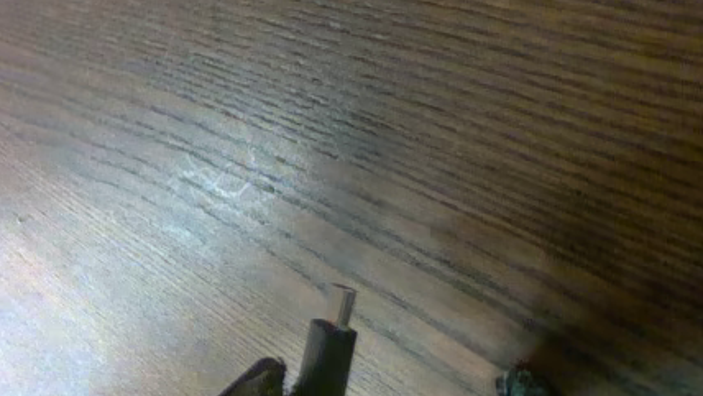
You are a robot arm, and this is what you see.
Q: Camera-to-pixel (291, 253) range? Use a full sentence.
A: Looking through the camera, pixel (291, 253) is about 126 millimeters away.
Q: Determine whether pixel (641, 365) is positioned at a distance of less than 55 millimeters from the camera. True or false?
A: False
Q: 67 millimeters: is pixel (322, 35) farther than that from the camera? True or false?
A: True
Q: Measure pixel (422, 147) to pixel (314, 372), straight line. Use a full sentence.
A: The Euclidean distance from pixel (422, 147) to pixel (314, 372) measures 44 millimeters.
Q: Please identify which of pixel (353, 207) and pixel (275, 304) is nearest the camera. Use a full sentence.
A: In the depth comparison of pixel (353, 207) and pixel (275, 304), the closer one is pixel (353, 207).
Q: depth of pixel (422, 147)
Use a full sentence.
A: The camera is separated from pixel (422, 147) by 94 millimeters.
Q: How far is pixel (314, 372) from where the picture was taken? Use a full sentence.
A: The range from the camera to pixel (314, 372) is 95 millimeters.
